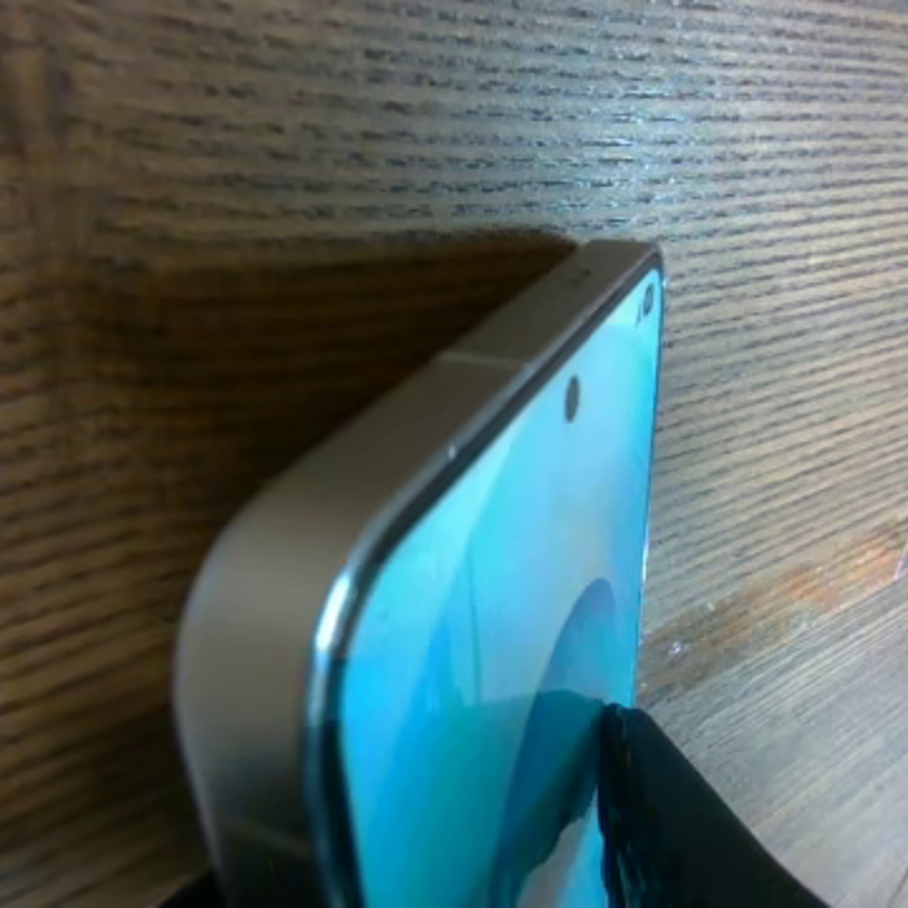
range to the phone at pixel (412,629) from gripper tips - 5 centimeters
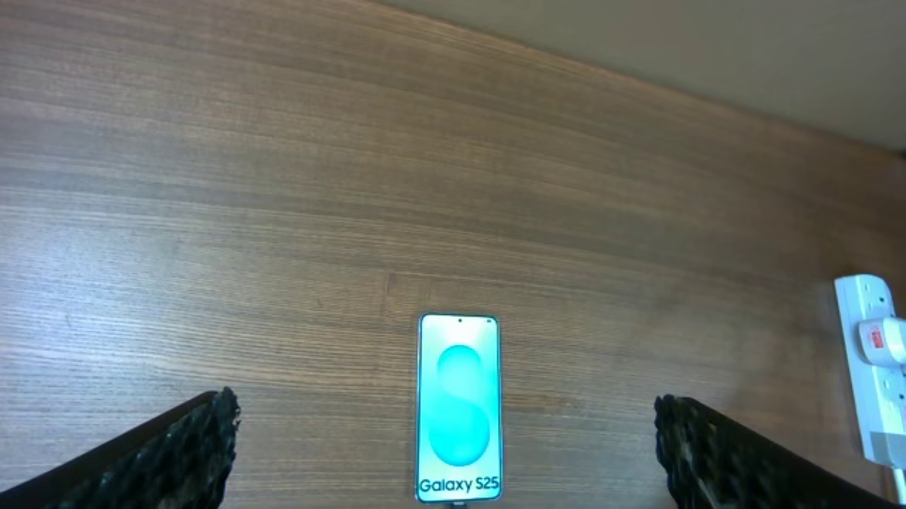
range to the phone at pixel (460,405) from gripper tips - 29 centimeters
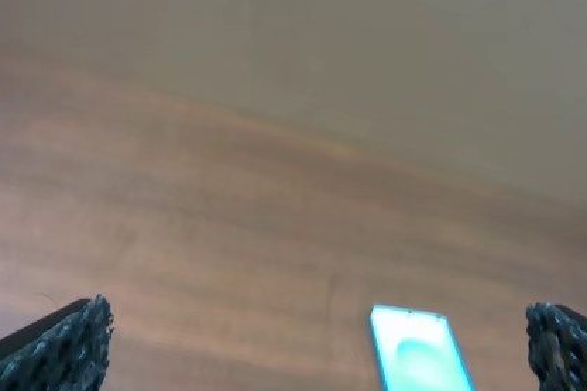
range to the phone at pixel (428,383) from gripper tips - 26 centimeters
